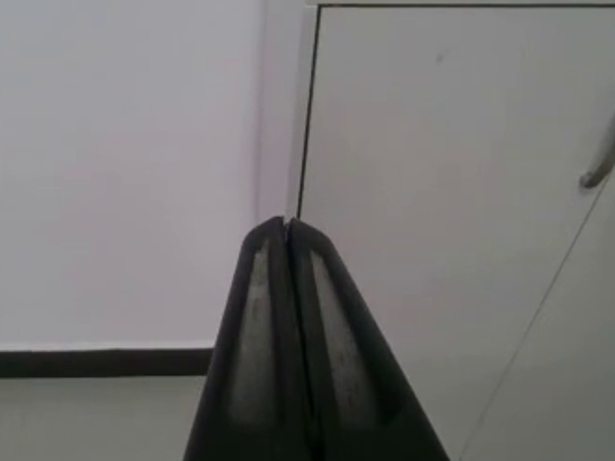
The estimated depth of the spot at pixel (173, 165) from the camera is 67 centimeters.
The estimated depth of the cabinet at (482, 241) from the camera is 48 centimeters.
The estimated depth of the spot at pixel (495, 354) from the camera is 57 centimeters.
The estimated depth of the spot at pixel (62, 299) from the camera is 77 centimeters.
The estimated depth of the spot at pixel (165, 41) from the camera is 59 centimeters.
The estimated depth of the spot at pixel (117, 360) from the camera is 85 centimeters.
